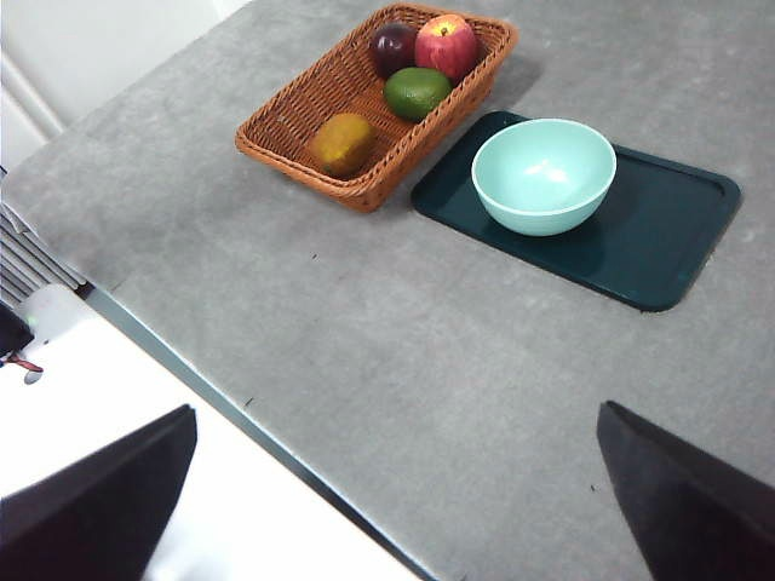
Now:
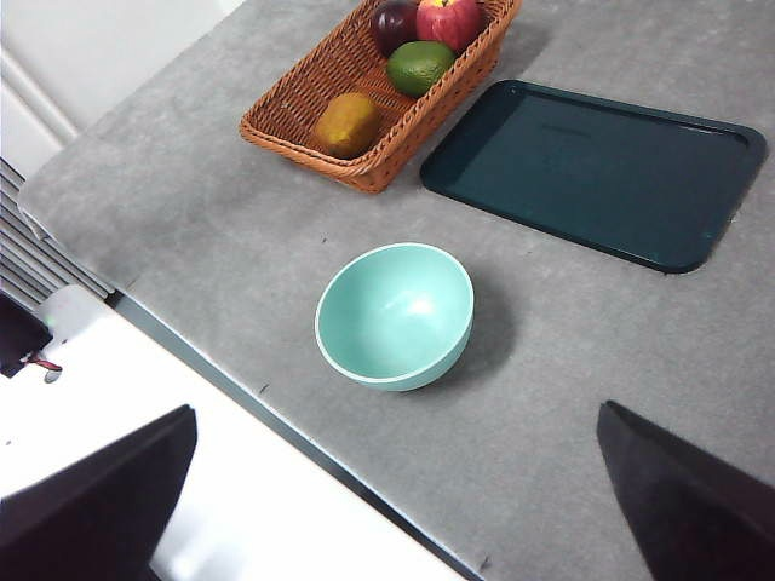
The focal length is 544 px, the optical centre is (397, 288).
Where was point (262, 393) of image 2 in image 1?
[247, 406]
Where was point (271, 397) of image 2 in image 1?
[257, 411]
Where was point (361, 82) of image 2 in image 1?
[357, 101]
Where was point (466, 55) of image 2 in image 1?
[463, 85]
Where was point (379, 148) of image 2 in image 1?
[375, 171]
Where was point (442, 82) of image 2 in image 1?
[438, 111]
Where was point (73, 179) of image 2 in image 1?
[58, 175]
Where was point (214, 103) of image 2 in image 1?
[208, 108]
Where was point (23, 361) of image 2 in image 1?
[3, 360]
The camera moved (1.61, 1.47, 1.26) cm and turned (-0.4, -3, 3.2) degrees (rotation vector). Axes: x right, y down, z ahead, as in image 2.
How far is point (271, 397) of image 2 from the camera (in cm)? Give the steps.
Same point in image 1: (257, 411)
Lens distortion: small
Without the rotation = (257, 411) rotated by (0.4, 3, -3.2) degrees = (294, 412)
Disparity in x = 294 - 271 = 23 px
Pixels from centre = 294 - 397 = -103 px
Depth = (focal length * move right - pixels from centre * move ahead) / disparity = (544 * 1.61 - (-103) * 1.26) / 23 = (875.84 - (-129.78)) / 23 = 1005.62 / 23 = 43.7 cm
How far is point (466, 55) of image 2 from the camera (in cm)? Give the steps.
Same point in image 1: (463, 85)
Lens distortion: small
Without the rotation = (463, 85) rotated by (0.4, 3, -3.2) degrees = (481, 75)
Disparity in y = 75 - 55 = 20 px
Pixels from centre = 75 - 288 = -213 px
Depth = (focal length * move down - pixels from centre * move ahead) / disparity = (544 * 1.47 - (-213) * 1.26) / 20 = (799.68 - (-268.38)) / 20 = 1068.06 / 20 = 53.4 cm
